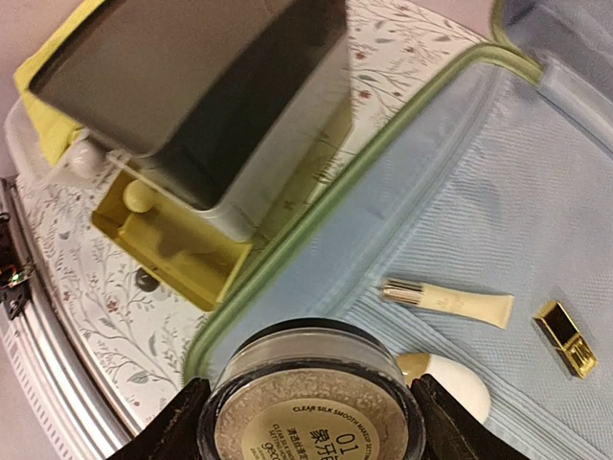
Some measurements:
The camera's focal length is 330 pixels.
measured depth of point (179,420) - 6.8 cm
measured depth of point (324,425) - 6.9 cm
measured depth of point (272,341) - 8.2 cm
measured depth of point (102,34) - 18.9 cm
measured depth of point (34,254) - 39.0 cm
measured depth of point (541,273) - 23.7 cm
